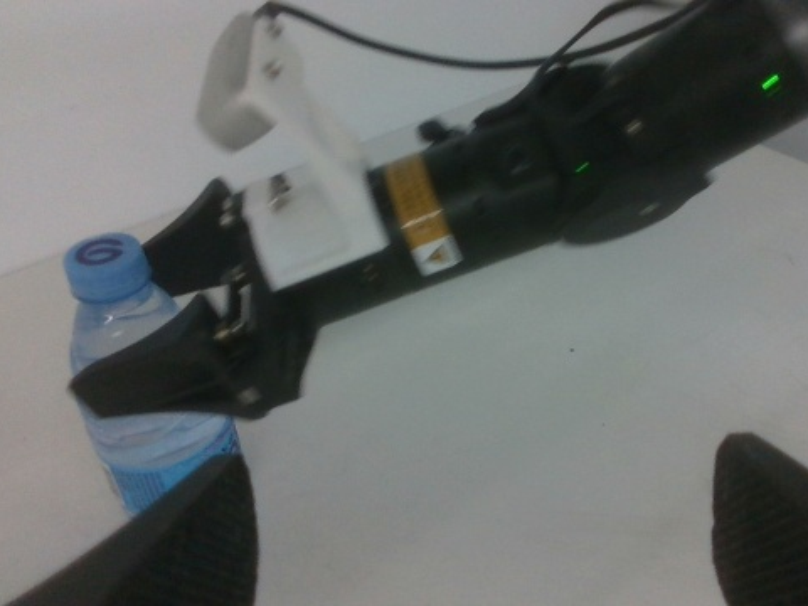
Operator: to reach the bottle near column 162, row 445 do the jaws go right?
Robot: No
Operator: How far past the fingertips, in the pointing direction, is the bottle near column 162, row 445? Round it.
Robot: 21 centimeters
